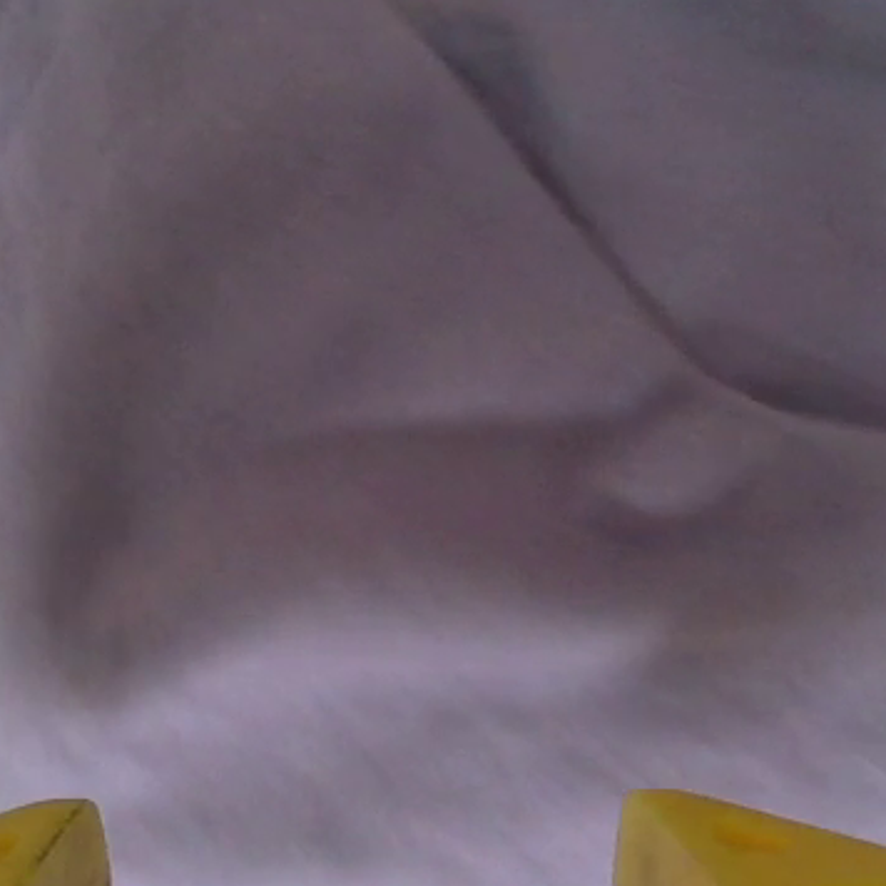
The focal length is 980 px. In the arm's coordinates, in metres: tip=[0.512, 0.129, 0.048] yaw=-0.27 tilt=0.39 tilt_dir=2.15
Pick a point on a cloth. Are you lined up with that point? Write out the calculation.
Cloth: pixel (339, 377)
Spot straight below the gripper: (433, 706)
Error right in the picture ≈ -0.011 m
Error up in the picture ≈ 0.041 m
Picture right, in the arm's axes = (cos(yaw), sin(yaw)) = (cos(-0.27), sin(-0.27)) = (0.964, -0.267)
Picture up, in the arm's axes = (-sin(yaw), cos(yaw)) = (0.267, 0.964)
Move = error right × picture right + error up × picture up = -0.011 × (0.964, -0.267) + 0.041 × (0.267, 0.964) = (0.000, 0.042) m
New position = tip + move = (0.512, 0.129) + (0.000, 0.042) = (0.512, 0.171) m
Length of the move = √(0.000² + 0.042²) = 0.042 m
Lined up (within 0.02 m)? 0.042 ≥ 0.02, so no
